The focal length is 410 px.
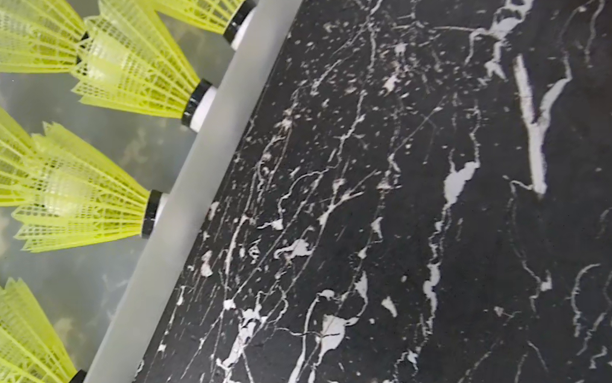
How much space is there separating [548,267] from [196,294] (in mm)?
201

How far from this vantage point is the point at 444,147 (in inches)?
9.87

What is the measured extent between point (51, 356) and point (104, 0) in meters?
0.164

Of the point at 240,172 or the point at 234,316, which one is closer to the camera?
the point at 234,316

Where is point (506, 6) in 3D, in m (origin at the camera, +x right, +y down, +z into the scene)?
(0.122, -0.103, 0.275)

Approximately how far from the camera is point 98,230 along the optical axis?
0.200 meters

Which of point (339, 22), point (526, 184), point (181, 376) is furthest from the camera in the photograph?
point (339, 22)

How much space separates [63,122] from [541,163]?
290 millimetres

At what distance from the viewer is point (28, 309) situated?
19.0 cm

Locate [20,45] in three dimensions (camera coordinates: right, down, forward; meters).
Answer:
(-0.155, -0.072, 0.223)

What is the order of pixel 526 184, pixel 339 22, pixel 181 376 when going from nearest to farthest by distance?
pixel 181 376, pixel 526 184, pixel 339 22

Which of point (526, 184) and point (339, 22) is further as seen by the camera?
point (339, 22)

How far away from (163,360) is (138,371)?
0.015 m

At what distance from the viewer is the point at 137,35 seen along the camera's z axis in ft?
0.686

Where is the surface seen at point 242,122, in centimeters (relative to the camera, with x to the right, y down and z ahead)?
(-3.8, -3.5, 24.1)

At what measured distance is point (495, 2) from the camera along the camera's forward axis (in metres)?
0.276

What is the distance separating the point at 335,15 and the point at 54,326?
24.5 centimetres

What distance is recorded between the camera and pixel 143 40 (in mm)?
211

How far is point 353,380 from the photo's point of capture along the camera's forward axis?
0.708 ft

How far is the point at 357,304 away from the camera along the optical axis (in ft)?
0.744

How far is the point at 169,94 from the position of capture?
0.726 ft

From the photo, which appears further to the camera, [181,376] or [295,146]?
[295,146]

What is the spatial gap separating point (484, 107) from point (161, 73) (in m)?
0.186
